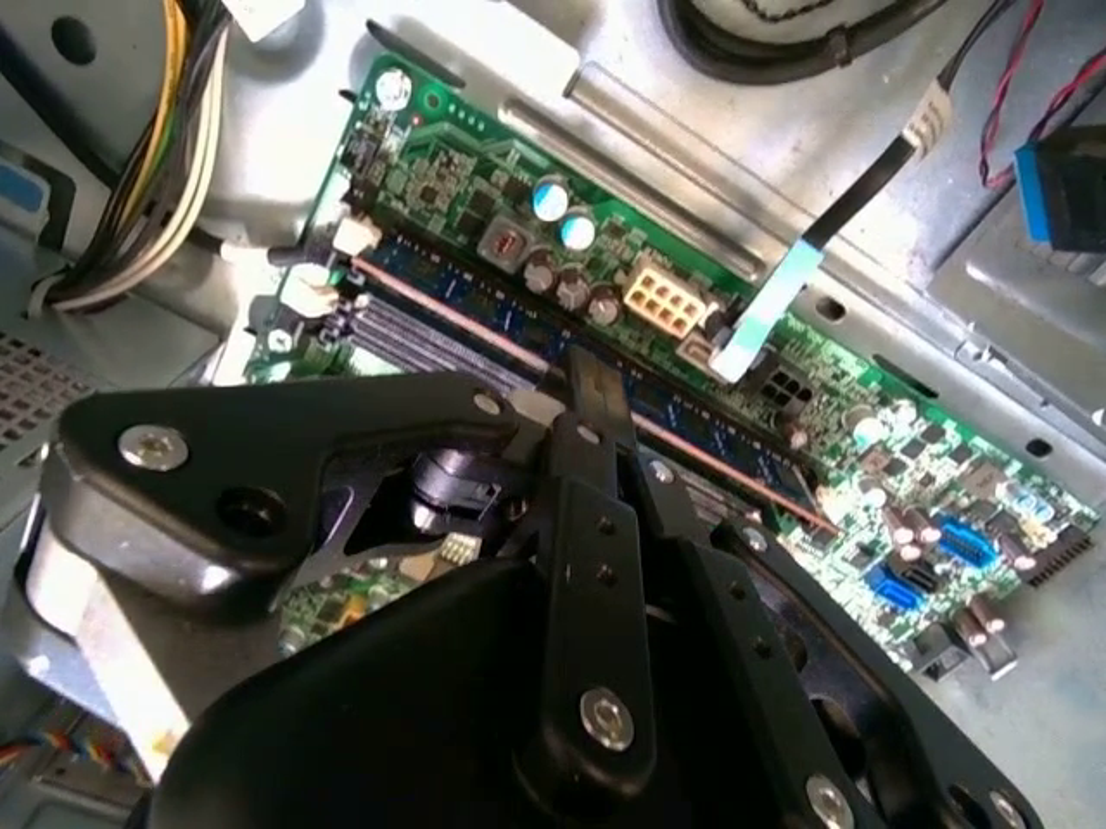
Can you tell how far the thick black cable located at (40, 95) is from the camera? 167 mm
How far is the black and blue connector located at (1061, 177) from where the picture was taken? 130 mm
